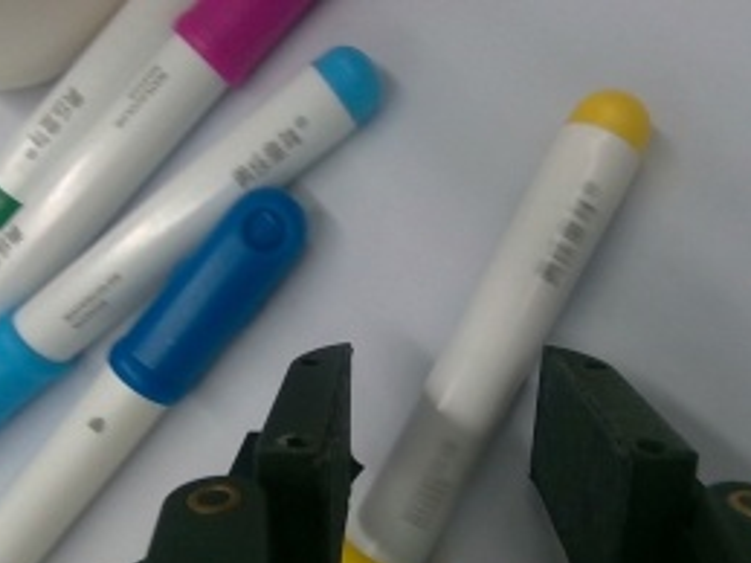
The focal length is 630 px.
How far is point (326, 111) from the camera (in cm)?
12.5
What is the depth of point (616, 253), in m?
0.12
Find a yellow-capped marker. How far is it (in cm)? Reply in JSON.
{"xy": [491, 355], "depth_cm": 10.8}
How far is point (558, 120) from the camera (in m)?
0.12
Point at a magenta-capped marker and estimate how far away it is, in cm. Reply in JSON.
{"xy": [230, 30], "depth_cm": 13.2}
